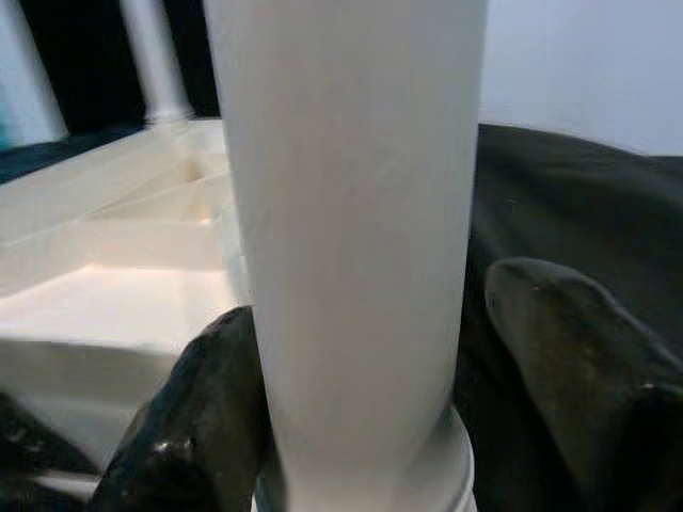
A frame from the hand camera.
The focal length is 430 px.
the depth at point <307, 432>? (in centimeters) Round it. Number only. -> 7
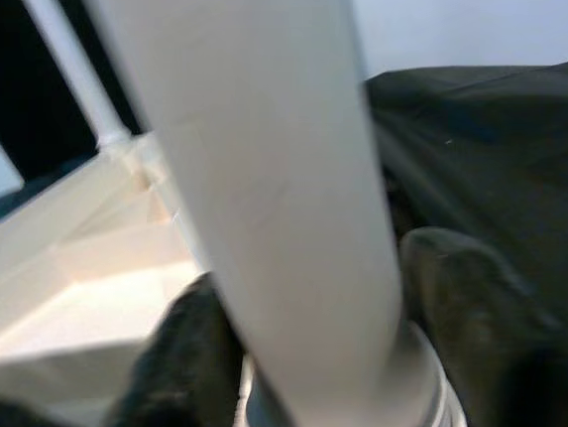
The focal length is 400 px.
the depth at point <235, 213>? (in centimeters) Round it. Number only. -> 6
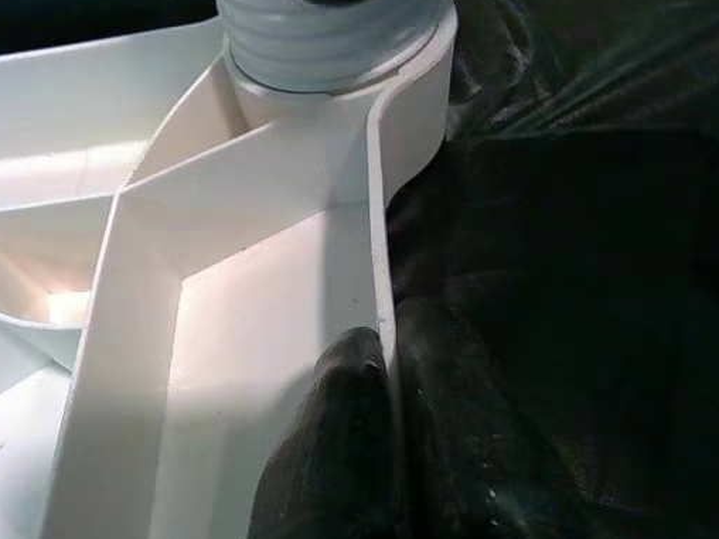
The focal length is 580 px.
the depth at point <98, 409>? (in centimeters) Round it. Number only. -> 11
